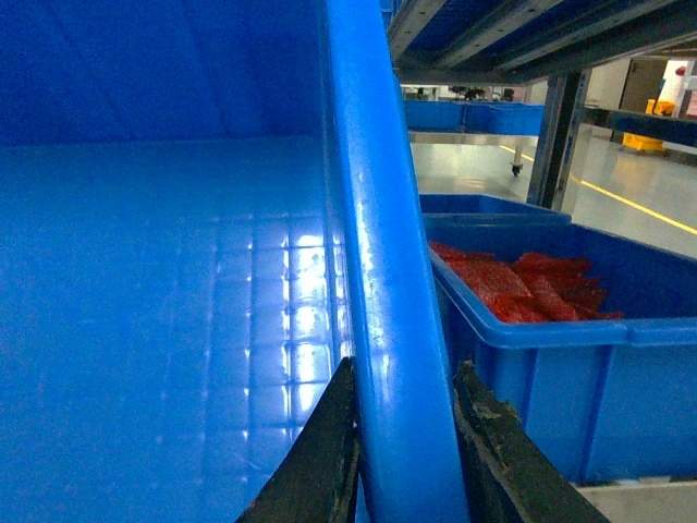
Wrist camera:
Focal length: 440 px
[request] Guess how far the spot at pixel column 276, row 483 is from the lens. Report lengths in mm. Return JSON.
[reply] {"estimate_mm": 66}
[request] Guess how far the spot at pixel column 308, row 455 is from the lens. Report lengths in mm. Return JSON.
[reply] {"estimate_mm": 69}
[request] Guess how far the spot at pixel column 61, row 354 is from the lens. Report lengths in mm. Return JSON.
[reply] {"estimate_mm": 233}
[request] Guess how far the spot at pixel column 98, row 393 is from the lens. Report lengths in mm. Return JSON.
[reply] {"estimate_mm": 225}
